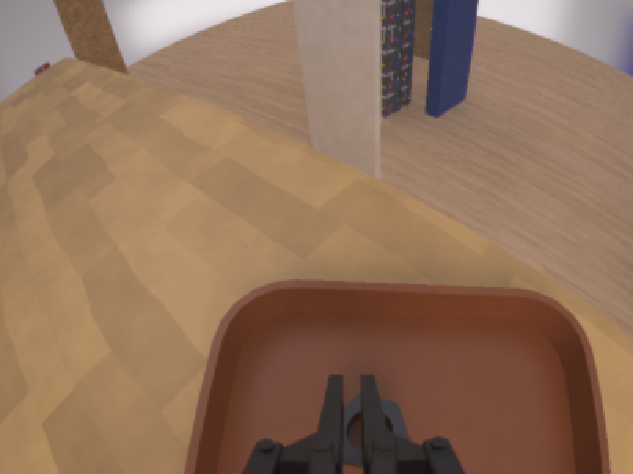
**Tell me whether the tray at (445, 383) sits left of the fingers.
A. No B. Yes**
A.

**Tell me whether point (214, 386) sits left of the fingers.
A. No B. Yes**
B.

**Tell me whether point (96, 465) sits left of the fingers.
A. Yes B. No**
A.

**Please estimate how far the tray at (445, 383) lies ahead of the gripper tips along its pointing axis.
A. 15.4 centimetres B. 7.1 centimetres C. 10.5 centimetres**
B.

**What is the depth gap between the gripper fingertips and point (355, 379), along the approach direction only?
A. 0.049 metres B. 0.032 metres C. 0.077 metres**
C.

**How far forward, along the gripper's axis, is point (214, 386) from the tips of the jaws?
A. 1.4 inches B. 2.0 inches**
B.

